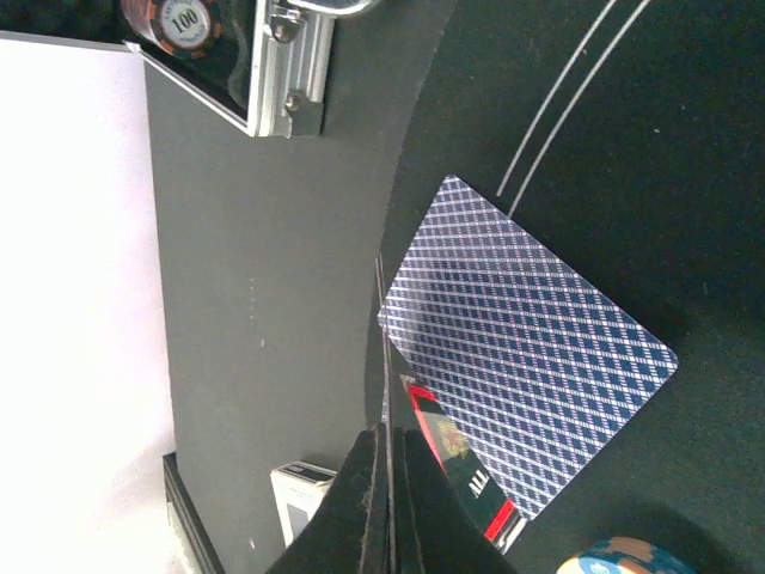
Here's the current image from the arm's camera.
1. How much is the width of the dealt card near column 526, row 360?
8.4 cm
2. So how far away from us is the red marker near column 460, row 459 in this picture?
14.9 cm
